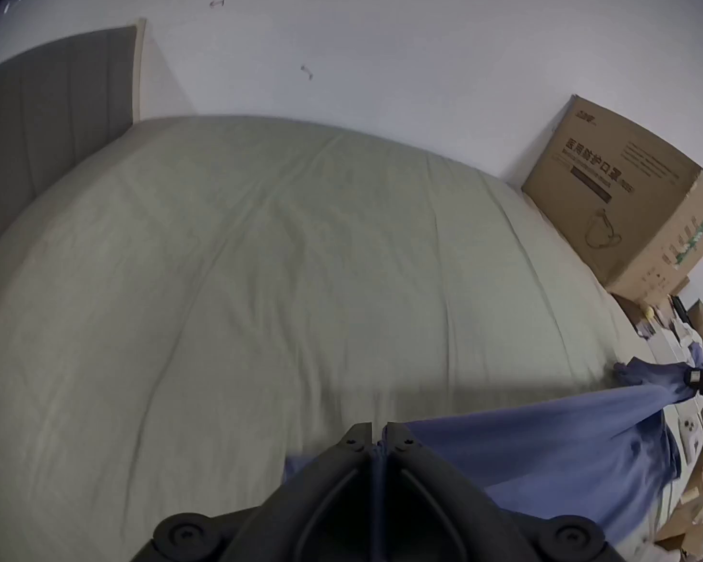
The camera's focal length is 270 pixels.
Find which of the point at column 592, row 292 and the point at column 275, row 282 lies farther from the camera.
the point at column 592, row 292

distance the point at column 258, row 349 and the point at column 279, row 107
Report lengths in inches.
approximately 32.7 inches

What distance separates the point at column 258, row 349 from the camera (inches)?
approximately 8.7 inches

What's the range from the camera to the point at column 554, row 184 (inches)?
approximately 31.3 inches

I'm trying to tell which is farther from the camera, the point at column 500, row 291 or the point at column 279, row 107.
the point at column 279, row 107

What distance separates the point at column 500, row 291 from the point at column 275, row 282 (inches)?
approximately 12.3 inches

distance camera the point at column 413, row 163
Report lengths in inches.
approximately 27.6 inches

